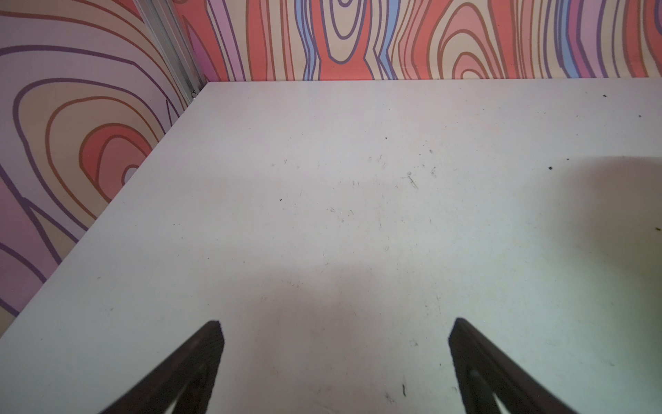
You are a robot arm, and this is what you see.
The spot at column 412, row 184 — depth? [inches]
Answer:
Approx. 9.2 in
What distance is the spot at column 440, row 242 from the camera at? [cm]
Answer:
Approx. 19.4 cm
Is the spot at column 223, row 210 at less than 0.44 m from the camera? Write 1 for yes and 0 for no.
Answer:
1
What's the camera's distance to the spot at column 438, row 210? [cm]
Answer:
Approx. 21.3 cm
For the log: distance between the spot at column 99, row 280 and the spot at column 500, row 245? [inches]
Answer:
Approx. 12.9 in
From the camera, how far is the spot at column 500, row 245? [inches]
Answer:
Approx. 7.5 in
